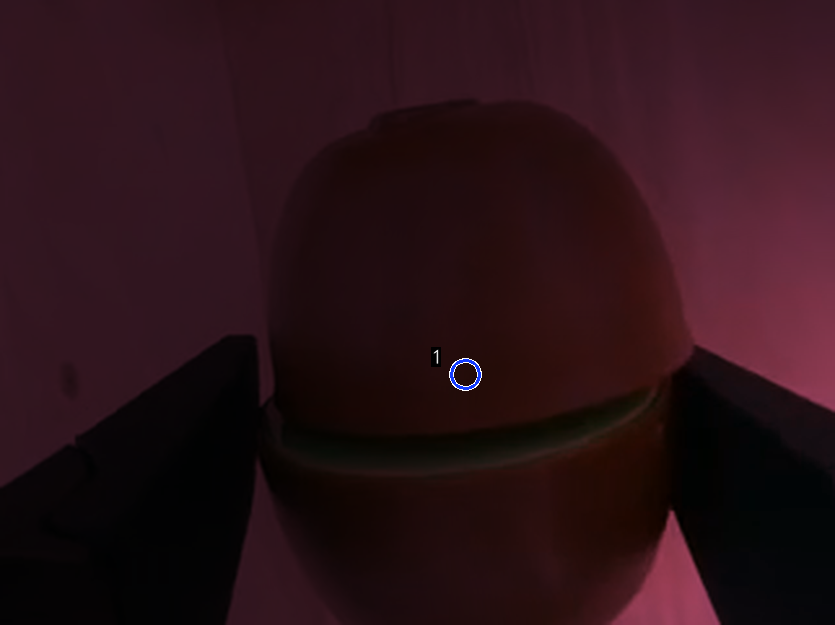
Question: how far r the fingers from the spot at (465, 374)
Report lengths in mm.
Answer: 27

